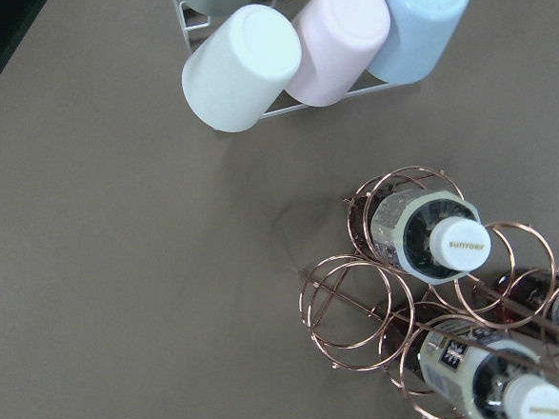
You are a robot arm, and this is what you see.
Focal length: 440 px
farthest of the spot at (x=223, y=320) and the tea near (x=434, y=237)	The spot at (x=223, y=320).
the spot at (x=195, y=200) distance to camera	44.1 cm.
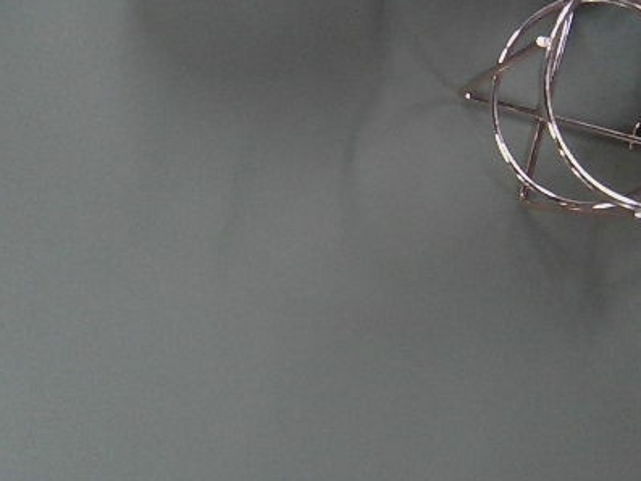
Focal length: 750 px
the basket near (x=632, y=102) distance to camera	37.2 cm.
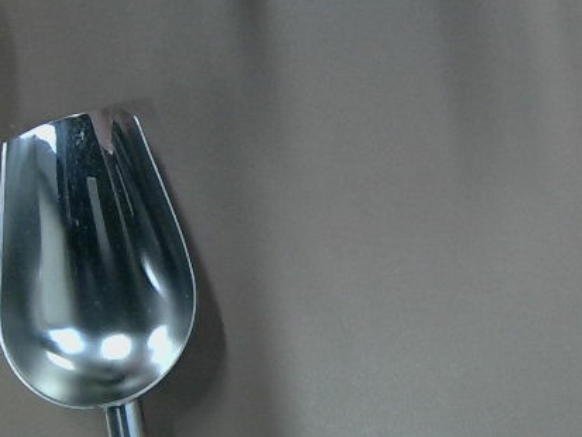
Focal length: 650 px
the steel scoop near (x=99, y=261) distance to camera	32.7 cm.
